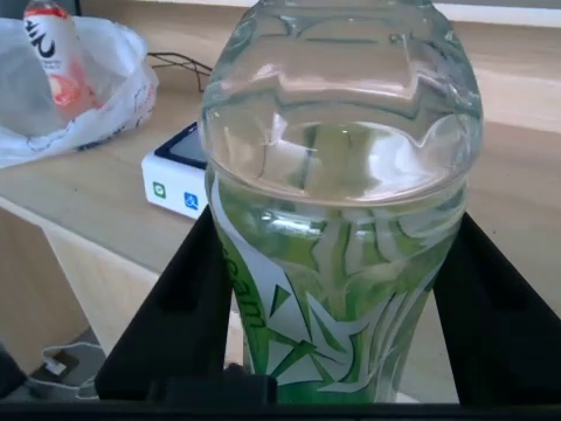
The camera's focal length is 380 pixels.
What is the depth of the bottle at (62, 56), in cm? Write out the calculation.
Physical size ≈ 6.3 cm
Opposite edges: (40, 65), (82, 49)
Size in the image = √((82 - 40)² + (65 - 49)²) = 45 px
Distance from the camera = focal length · physical size / size in the image = 380 · 6.3 / 45 = 53.2 cm
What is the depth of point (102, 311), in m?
0.495
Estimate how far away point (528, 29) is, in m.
0.482
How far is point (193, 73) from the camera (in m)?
0.801
